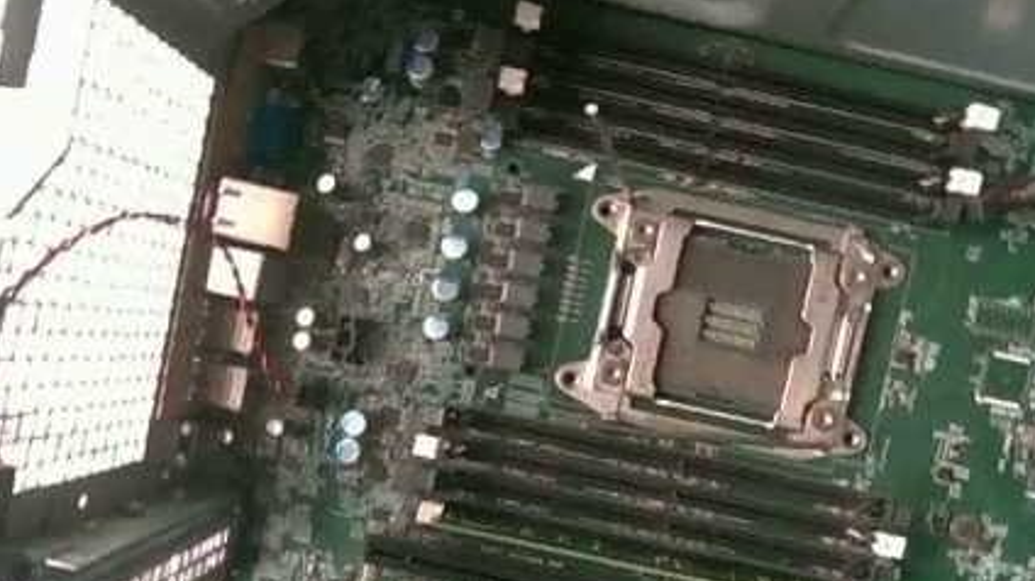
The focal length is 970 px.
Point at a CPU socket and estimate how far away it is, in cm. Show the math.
Position in the image: (738, 308)
Endpoints: (604, 302), (859, 348)
Size in pixels = √((859 - 604)² + (348 - 302)²) = 259 px
Actual size ≈ 8.4 cm
Distance from the camera = focal length × actual size / size in pixels = 970 × 8.4 / 259 = 31.5 cm
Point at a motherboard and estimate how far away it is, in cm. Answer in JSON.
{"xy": [667, 382], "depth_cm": 31.5}
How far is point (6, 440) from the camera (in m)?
0.21
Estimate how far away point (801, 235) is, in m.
0.31
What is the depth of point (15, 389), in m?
0.21
